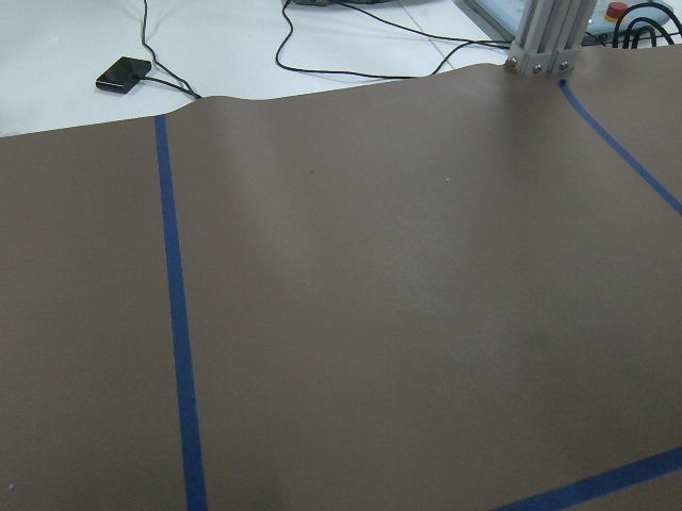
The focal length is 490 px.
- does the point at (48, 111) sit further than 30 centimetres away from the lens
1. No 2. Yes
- 2
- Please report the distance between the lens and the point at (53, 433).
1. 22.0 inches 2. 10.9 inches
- 2
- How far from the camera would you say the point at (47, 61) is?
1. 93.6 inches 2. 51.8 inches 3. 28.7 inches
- 3
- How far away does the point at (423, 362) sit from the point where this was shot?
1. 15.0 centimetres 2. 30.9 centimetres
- 2
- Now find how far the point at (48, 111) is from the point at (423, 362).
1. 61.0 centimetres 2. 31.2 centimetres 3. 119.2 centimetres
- 1
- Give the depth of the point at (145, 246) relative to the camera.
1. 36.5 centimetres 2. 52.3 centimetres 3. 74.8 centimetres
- 1
